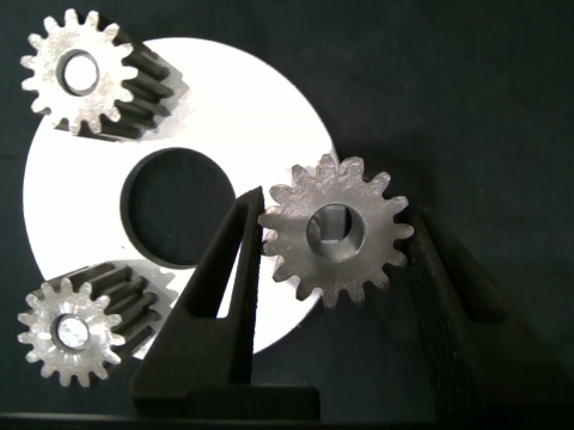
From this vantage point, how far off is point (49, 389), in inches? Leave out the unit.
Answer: 7.3
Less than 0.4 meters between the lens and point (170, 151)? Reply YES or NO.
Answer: YES.
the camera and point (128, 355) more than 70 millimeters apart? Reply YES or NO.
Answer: YES.
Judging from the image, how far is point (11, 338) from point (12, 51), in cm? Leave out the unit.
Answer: 13.1
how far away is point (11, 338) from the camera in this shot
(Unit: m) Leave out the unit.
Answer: 0.186
